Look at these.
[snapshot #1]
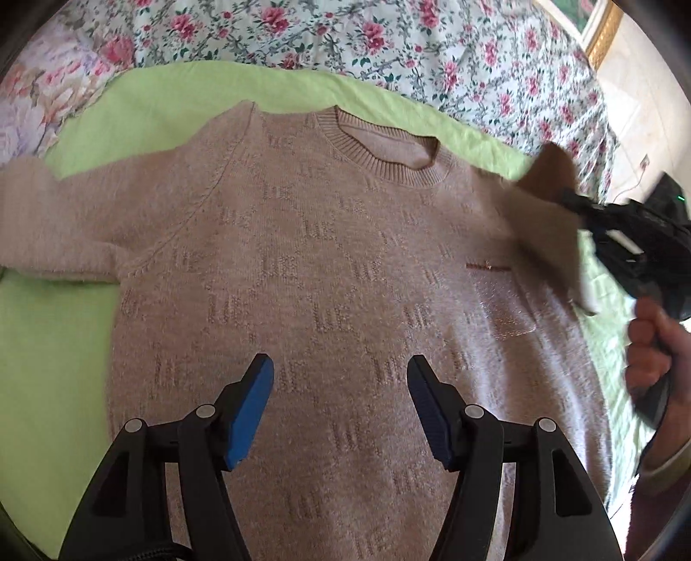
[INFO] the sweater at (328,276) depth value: 7.1 inches.
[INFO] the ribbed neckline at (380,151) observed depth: 10.9 inches.
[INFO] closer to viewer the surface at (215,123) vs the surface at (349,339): The surface at (349,339).
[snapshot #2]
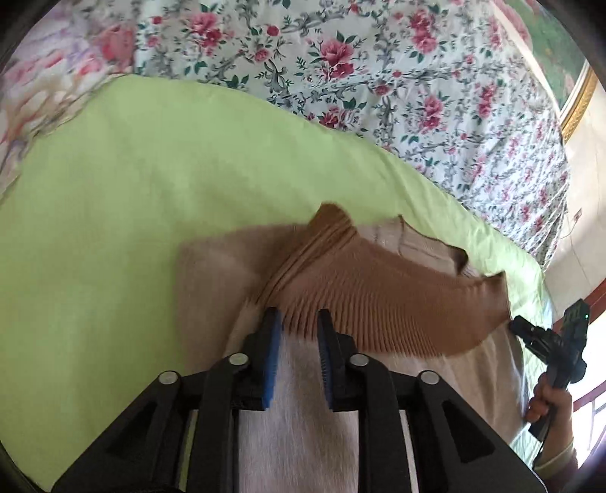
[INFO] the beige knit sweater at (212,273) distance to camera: 5.2 inches.
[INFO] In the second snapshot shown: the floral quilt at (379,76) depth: 7.7 inches.
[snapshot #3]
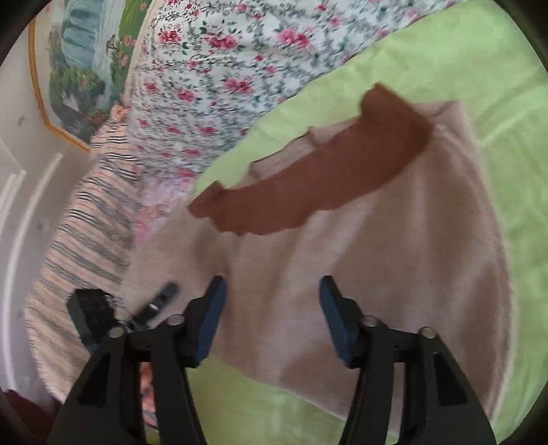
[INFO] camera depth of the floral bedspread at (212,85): 12.8 inches.
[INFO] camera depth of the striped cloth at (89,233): 20.7 inches.
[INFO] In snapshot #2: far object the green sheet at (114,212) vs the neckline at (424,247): The neckline.
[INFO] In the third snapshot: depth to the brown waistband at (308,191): 9.1 inches.
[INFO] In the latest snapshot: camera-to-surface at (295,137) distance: 11.8 inches.
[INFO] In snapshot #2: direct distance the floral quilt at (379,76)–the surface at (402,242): 7.5 inches.
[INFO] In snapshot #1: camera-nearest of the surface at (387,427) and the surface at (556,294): The surface at (387,427).
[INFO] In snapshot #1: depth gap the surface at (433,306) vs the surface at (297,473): 3.1 inches.
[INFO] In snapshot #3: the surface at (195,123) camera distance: 16.4 inches.
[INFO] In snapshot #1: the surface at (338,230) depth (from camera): 8.1 inches.
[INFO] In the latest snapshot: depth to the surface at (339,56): 8.9 inches.
